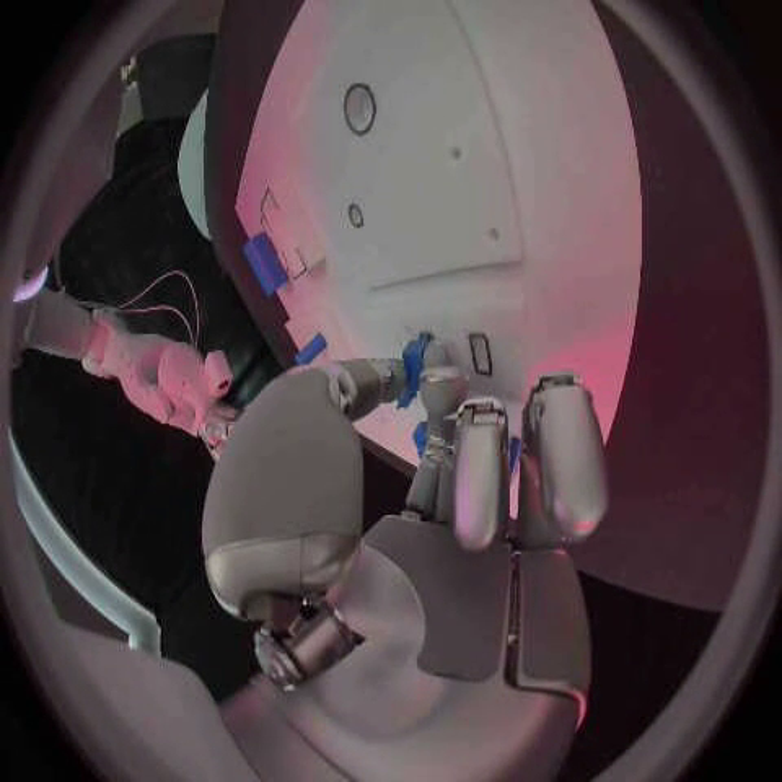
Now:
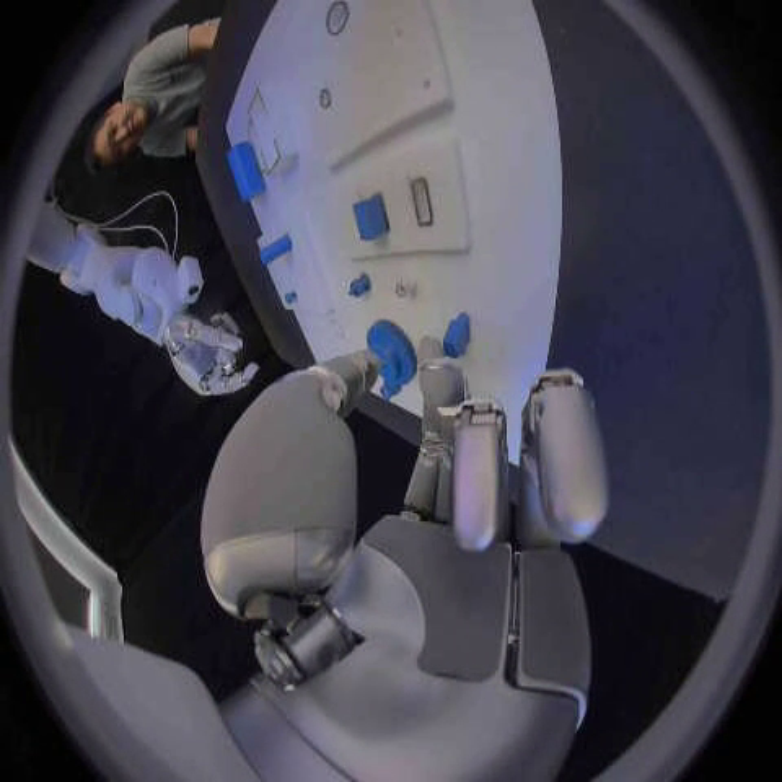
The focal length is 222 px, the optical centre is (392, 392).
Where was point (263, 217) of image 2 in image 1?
[291, 311]
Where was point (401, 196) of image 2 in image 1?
[457, 344]
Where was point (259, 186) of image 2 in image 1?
[284, 283]
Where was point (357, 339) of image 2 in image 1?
[403, 432]
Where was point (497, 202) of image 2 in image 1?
[559, 365]
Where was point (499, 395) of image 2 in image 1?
hidden
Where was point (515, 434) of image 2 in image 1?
hidden
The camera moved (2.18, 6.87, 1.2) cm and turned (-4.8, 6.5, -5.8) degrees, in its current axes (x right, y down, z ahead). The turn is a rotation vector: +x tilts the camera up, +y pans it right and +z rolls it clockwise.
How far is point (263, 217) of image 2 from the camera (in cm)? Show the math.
Same point in image 1: (291, 311)
Lens distortion: too large to triangulate
Depth by eye: about 25.3 cm
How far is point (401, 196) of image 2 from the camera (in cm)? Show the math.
Same point in image 1: (457, 344)
Lens distortion: too large to triangulate
Depth by eye: about 12.0 cm
